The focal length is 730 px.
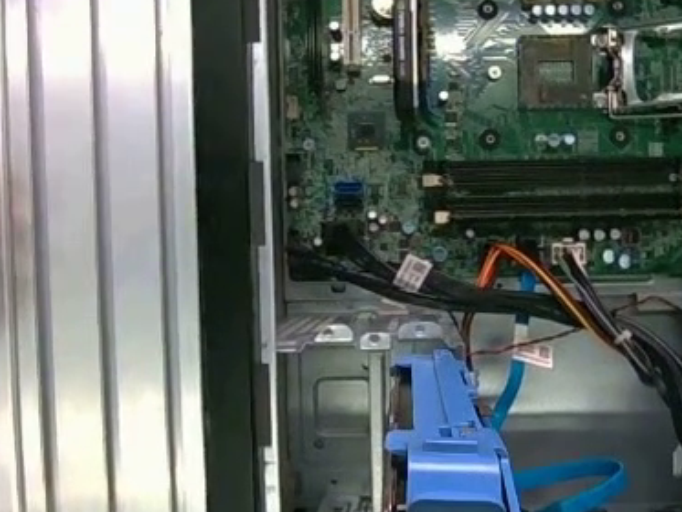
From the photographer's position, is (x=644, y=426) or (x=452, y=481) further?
(x=644, y=426)

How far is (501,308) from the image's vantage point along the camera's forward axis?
365 millimetres

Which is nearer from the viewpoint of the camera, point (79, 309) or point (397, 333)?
point (397, 333)

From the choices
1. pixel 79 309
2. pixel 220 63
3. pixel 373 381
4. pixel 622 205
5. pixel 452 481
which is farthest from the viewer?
pixel 79 309

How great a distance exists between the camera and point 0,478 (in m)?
0.47

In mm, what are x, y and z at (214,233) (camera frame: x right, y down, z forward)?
(-46, -8, 274)

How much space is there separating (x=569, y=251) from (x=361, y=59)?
15.9cm

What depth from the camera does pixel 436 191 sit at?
0.41 metres

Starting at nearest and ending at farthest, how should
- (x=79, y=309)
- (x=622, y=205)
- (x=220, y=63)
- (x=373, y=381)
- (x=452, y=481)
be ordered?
1. (x=452, y=481)
2. (x=220, y=63)
3. (x=622, y=205)
4. (x=373, y=381)
5. (x=79, y=309)

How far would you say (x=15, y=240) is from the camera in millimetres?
468

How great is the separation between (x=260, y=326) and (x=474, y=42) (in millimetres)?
231

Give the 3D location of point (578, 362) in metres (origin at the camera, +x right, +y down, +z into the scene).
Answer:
(0.145, 0.065, 0.432)

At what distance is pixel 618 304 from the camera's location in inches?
16.47

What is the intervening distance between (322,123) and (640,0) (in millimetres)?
197

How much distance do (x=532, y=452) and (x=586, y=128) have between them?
0.648 feet

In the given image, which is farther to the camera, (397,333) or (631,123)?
(631,123)

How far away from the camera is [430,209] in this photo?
40.6cm

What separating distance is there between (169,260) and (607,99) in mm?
280

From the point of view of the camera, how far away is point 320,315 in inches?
16.77

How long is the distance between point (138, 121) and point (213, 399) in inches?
9.46

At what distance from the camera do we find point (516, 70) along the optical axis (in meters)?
0.41

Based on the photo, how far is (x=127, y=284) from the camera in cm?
46.0

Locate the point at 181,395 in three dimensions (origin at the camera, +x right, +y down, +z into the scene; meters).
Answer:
(-0.097, 0.086, 0.455)
